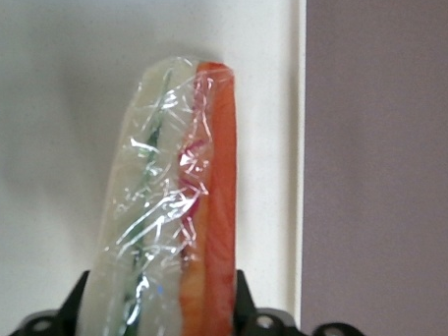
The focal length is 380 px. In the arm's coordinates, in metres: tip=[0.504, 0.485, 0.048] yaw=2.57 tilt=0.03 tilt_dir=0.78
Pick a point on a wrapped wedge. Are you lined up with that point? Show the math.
Wrapped wedge: pixel (172, 203)
Going straight down, the gripper lands at: (166, 284)
Error right in the picture ≈ 0.005 m
Error up in the picture ≈ 0.040 m
Picture right, in the arm's axes = (cos(yaw), sin(yaw)) = (cos(2.57), sin(2.57)) = (-0.841, 0.541)
Picture up, in the arm's axes = (-sin(yaw), cos(yaw)) = (-0.541, -0.841)
Move = error right · picture right + error up · picture up = 0.005 · (-0.841, 0.541) + 0.040 · (-0.541, -0.841) = (-0.026, -0.031) m
New position = tip + move = (0.504, 0.485) + (-0.026, -0.031) = (0.478, 0.454) m
Distance to move = √((-0.026)² + (-0.031)²) = 0.040 m
Lined up (within 0.02 m)? 0.040 ≥ 0.02, so no
